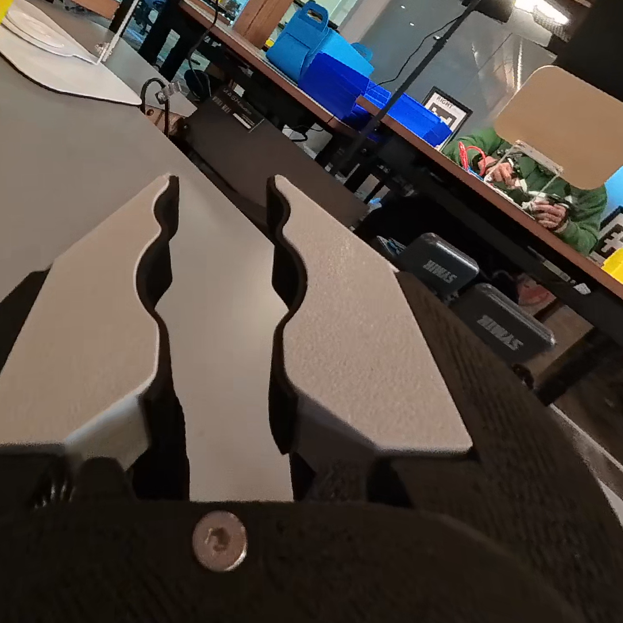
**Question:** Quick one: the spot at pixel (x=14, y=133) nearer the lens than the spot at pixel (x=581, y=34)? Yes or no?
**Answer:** yes

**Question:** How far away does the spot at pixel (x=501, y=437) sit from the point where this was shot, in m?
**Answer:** approximately 0.075 metres

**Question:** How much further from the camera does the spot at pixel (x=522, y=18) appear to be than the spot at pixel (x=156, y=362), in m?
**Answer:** approximately 1.312 metres

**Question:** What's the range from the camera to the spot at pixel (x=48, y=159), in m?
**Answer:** approximately 0.263 metres

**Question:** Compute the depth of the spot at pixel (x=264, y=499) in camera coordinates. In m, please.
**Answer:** approximately 0.209 metres

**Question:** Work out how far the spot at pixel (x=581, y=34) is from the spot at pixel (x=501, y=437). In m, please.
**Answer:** approximately 1.599 metres

